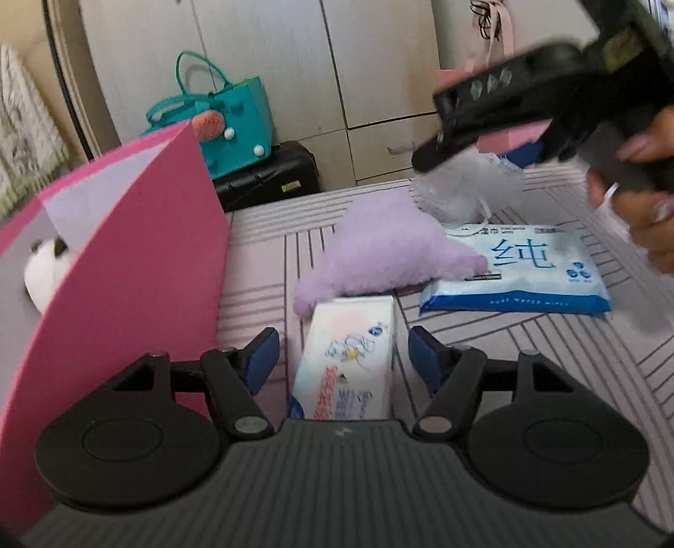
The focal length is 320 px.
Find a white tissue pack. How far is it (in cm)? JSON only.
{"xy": [350, 367], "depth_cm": 13.6}
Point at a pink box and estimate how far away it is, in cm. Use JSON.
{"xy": [127, 261], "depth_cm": 10.3}
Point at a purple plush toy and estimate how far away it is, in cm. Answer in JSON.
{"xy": [388, 249], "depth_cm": 17.5}
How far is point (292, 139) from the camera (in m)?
0.912
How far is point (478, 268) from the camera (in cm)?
16.4
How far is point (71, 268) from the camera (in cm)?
7.0
